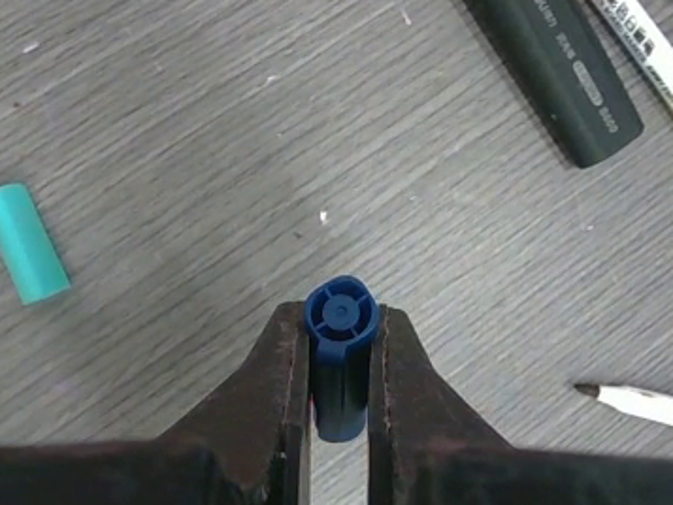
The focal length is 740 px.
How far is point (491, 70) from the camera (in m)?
0.218
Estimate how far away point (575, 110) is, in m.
0.210
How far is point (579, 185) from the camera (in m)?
0.222
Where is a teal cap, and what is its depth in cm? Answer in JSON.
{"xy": [12, 217], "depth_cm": 18.6}
